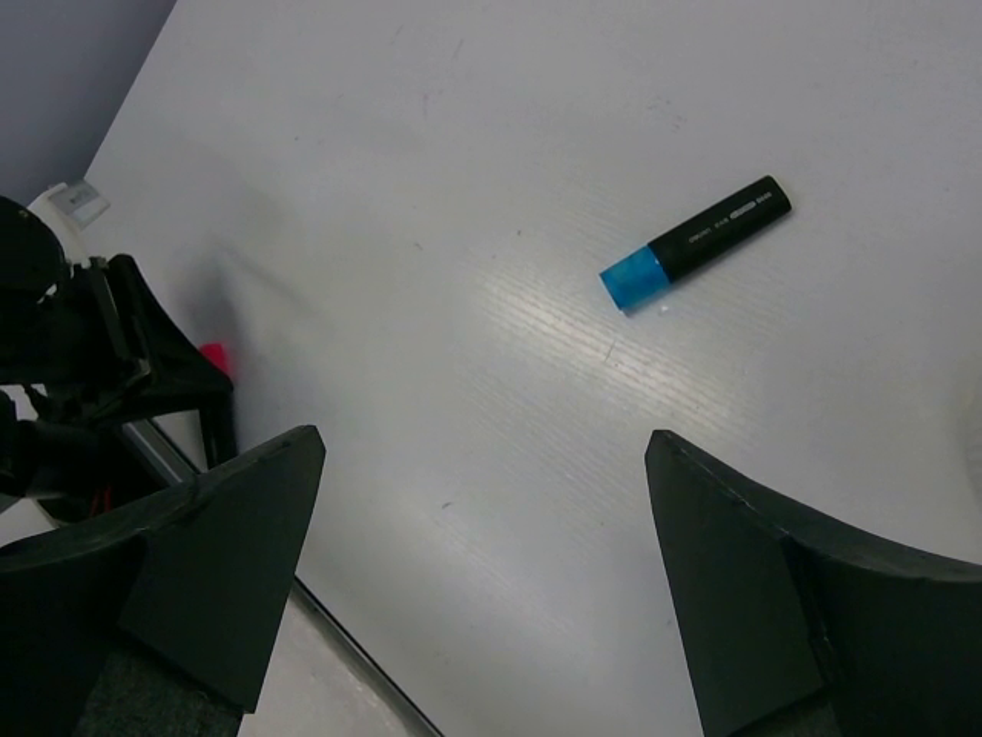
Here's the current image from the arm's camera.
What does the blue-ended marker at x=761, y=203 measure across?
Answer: 25 millimetres.
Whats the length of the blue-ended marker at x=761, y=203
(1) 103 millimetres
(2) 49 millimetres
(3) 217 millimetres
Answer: (1) 103 millimetres
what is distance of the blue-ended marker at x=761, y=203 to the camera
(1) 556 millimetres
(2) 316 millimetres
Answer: (2) 316 millimetres
